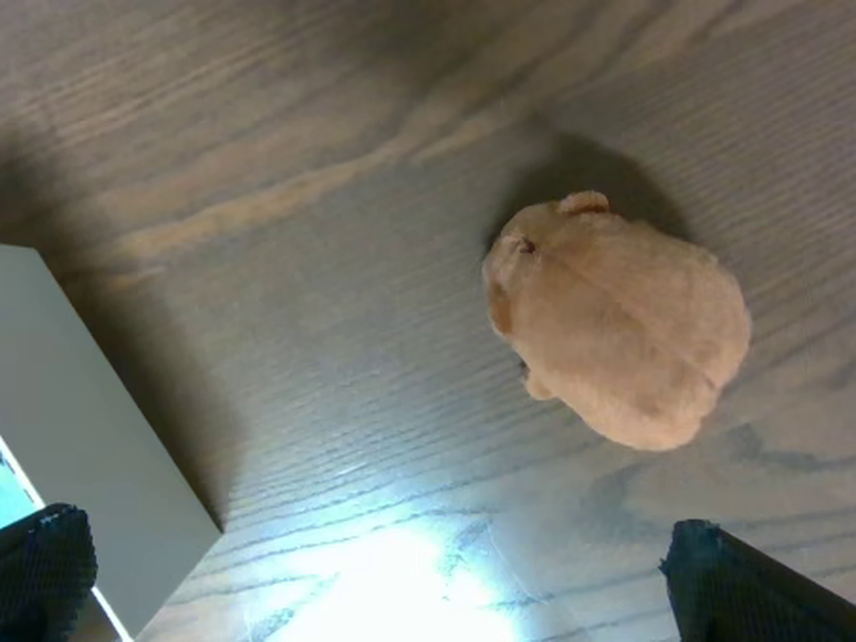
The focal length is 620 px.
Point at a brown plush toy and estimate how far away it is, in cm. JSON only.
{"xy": [616, 304], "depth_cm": 22.4}
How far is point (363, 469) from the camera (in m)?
0.317
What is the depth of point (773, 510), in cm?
29.9
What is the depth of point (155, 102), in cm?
31.6
